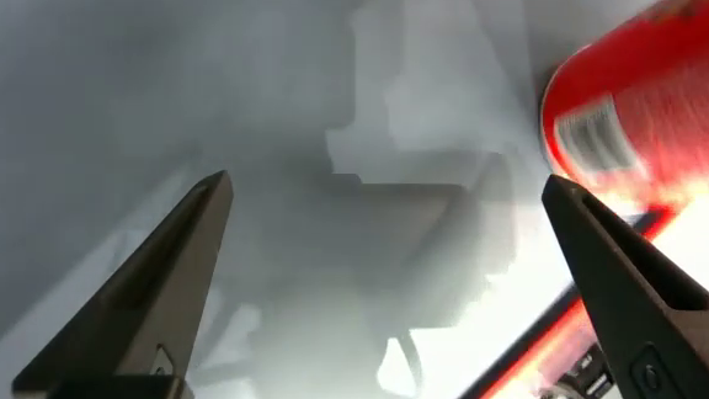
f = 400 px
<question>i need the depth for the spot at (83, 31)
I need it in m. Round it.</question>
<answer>0.17 m</answer>
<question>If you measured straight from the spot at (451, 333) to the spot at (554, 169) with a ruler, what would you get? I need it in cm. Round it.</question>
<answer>8 cm</answer>
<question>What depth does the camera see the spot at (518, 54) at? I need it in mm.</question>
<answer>167 mm</answer>
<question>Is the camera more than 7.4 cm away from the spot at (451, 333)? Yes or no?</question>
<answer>yes</answer>
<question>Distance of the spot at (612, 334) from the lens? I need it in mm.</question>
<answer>93 mm</answer>
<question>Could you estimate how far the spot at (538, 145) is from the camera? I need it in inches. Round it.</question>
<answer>6 in</answer>
